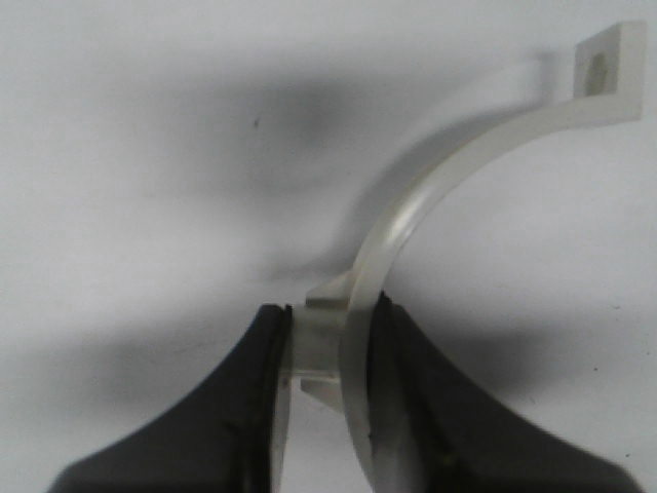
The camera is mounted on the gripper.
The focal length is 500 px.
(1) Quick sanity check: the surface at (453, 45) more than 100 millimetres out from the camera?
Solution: yes
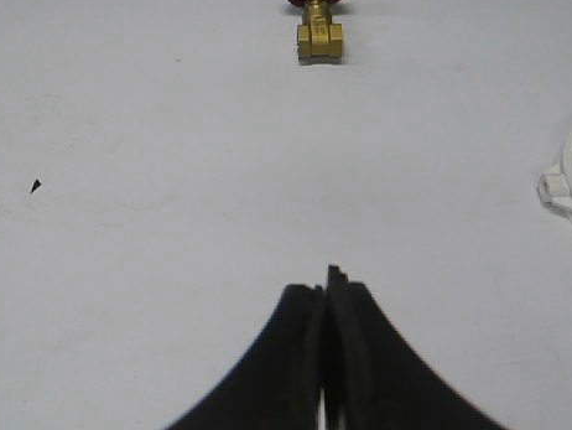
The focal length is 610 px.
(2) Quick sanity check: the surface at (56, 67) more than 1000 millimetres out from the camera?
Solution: no
